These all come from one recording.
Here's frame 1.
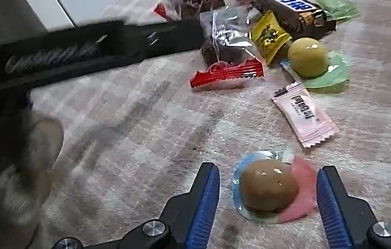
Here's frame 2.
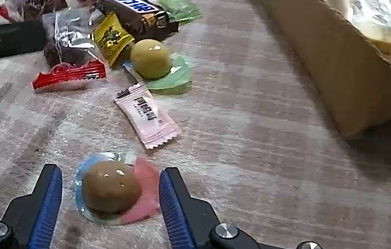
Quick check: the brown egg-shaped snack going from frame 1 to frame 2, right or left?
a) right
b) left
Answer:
b)
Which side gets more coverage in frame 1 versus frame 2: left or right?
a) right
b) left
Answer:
b)
